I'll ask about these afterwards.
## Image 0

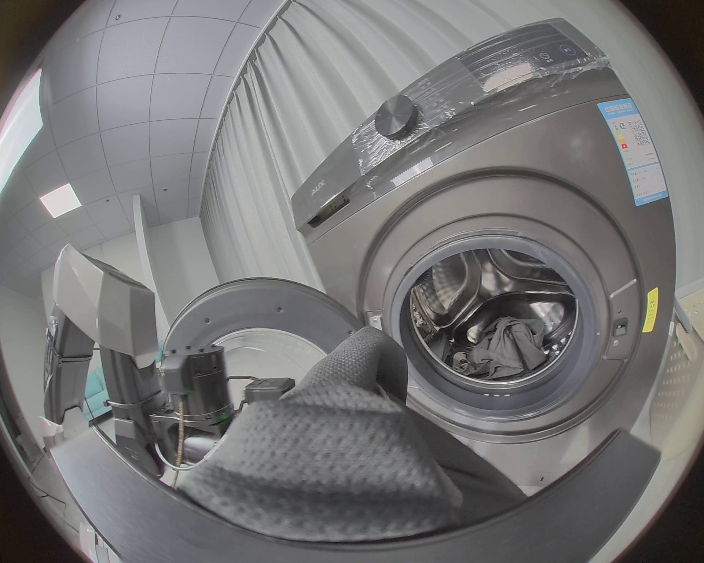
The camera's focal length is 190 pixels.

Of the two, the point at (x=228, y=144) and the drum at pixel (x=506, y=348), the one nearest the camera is the drum at pixel (x=506, y=348).
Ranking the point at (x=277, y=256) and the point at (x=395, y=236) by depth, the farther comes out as the point at (x=277, y=256).
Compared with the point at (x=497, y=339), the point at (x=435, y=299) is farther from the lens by 0.220 m.
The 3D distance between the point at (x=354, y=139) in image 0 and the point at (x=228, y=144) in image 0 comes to 2.571 m.
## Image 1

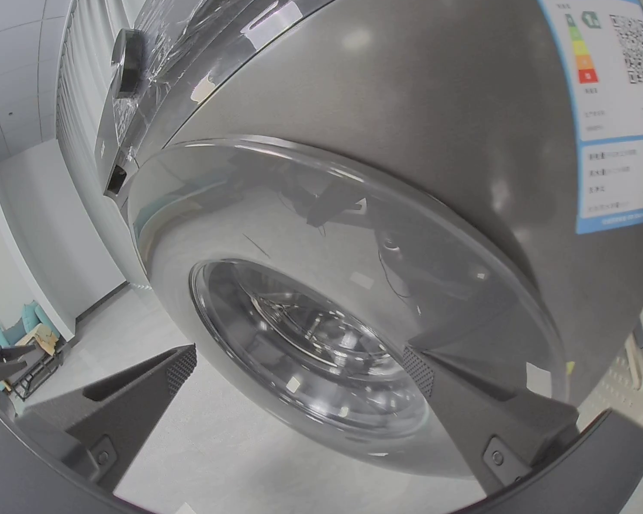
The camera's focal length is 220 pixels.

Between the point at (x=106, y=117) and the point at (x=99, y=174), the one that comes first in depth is the point at (x=106, y=117).
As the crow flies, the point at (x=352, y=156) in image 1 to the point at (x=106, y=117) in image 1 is 0.290 m.
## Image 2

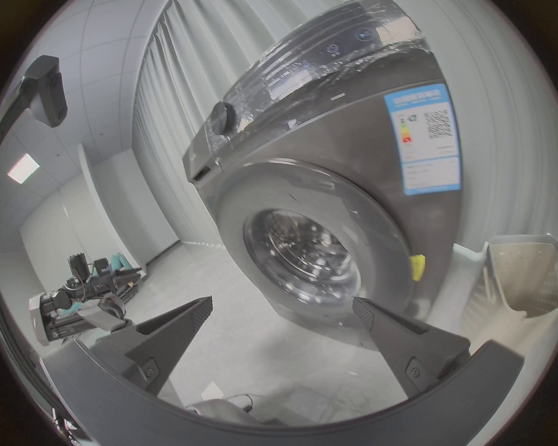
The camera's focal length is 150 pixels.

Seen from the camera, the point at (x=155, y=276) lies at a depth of 2.112 m.
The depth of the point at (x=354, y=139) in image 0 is 0.254 m.
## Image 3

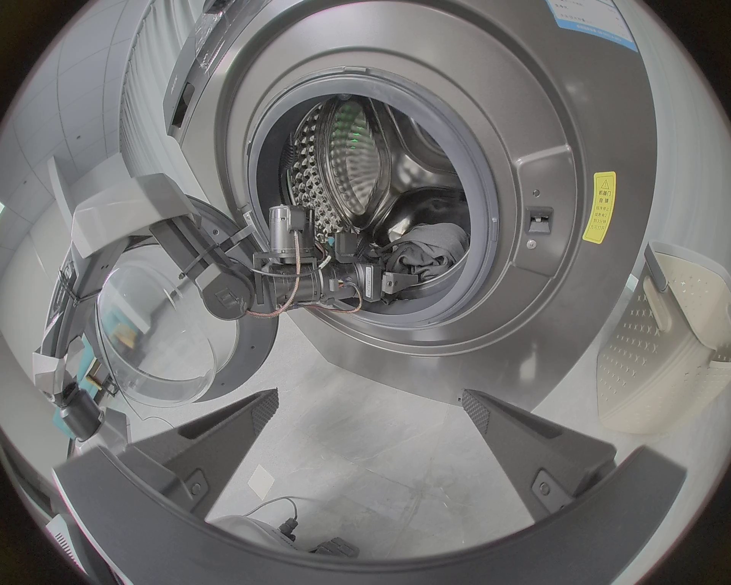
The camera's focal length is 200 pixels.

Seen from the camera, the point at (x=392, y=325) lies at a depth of 0.305 m.
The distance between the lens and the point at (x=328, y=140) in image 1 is 0.089 m.
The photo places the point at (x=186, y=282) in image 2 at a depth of 1.478 m.
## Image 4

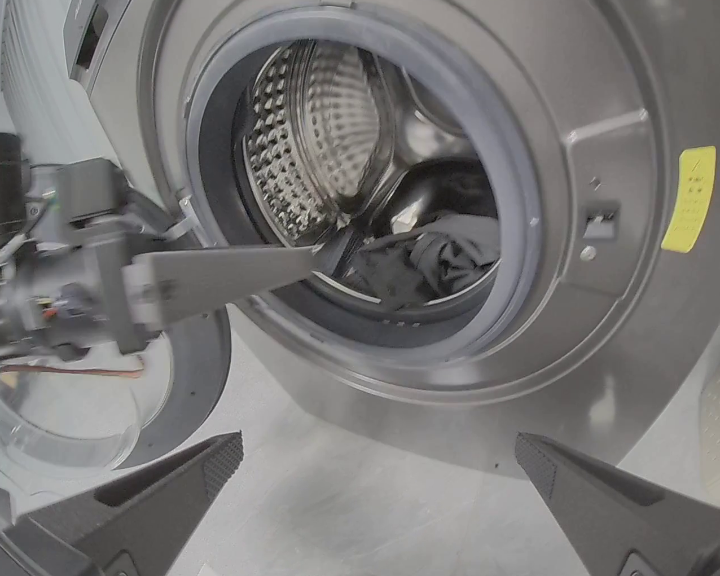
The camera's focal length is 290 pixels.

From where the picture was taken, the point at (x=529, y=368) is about 0.219 m away.
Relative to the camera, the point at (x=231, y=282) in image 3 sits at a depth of 0.182 m.
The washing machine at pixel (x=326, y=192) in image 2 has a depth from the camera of 0.201 m.
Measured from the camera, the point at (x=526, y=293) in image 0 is 0.369 m away.
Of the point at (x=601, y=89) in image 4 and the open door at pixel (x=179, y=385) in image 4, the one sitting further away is the open door at pixel (x=179, y=385) in image 4.
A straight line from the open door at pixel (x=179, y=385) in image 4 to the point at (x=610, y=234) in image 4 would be 0.471 m long.
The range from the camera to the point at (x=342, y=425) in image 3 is 0.481 m.
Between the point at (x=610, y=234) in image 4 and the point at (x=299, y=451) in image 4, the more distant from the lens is the point at (x=299, y=451) in image 4.
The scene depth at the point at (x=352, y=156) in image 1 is 0.089 m.
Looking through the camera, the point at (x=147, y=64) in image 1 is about 0.088 m away.
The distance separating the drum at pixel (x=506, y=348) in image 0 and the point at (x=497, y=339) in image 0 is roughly 0.031 m.
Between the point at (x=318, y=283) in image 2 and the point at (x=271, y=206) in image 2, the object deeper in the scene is the point at (x=318, y=283) in image 2.
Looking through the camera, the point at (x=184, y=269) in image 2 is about 1.836 m away.
